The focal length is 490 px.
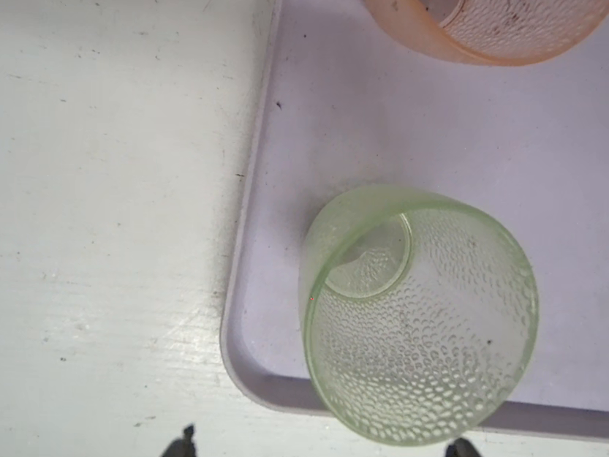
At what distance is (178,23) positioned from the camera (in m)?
0.19

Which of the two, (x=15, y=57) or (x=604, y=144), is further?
(x=604, y=144)

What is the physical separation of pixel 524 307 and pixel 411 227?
0.230 feet

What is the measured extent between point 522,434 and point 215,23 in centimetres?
22.7

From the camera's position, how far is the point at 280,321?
226 millimetres

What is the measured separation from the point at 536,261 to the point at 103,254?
19.7cm

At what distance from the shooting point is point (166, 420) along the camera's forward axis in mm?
235

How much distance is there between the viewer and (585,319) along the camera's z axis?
9.76 inches

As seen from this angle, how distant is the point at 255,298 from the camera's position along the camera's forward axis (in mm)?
221

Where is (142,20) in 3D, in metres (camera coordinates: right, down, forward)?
(-0.064, -0.077, 0.189)

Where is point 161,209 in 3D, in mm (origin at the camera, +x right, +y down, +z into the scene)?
(-60, -8, 209)

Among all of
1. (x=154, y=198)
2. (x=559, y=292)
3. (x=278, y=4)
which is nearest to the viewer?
(x=278, y=4)

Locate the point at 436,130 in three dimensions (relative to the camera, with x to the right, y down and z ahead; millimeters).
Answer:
(58, -41, 213)

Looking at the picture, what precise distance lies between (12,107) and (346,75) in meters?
0.13

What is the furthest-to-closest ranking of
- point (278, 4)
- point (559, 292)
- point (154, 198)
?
1. point (559, 292)
2. point (154, 198)
3. point (278, 4)

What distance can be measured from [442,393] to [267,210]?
0.311ft

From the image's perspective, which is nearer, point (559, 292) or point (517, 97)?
point (517, 97)

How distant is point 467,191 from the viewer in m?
0.22

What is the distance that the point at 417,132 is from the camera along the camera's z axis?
212mm

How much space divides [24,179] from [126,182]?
39 mm

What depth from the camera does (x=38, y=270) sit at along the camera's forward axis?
210 mm

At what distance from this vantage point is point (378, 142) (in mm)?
210
